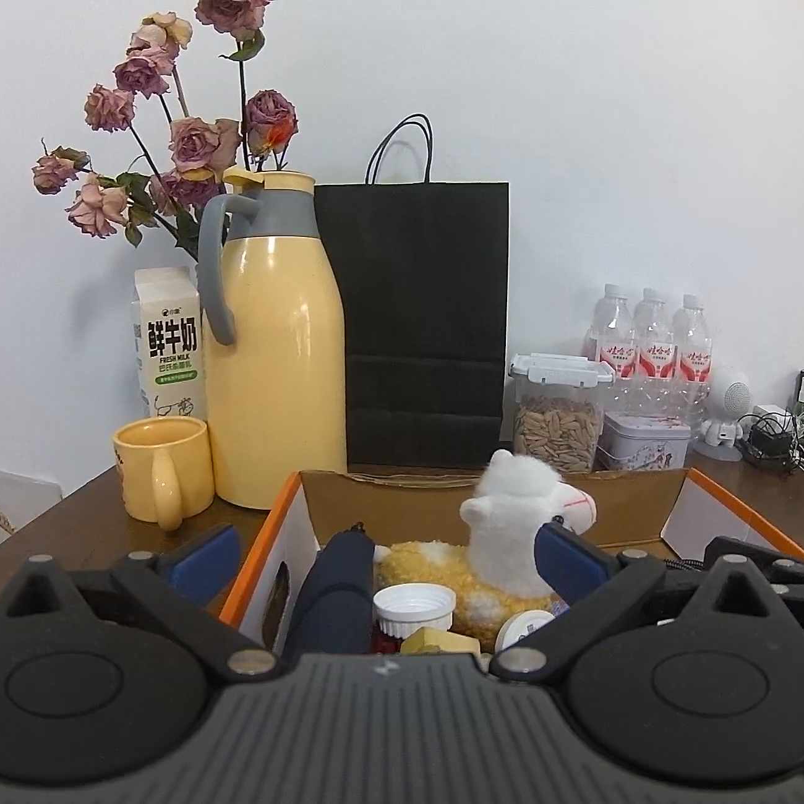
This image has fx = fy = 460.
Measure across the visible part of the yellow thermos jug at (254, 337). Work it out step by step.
Real size ≈ 12.9 cm
Edge pixels: (204, 341), (343, 331)
Size in pixels = √((343 - 204)² + (341 - 331)²) = 139 px
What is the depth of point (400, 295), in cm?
50.3
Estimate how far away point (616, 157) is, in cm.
52.0
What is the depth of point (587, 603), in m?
0.07
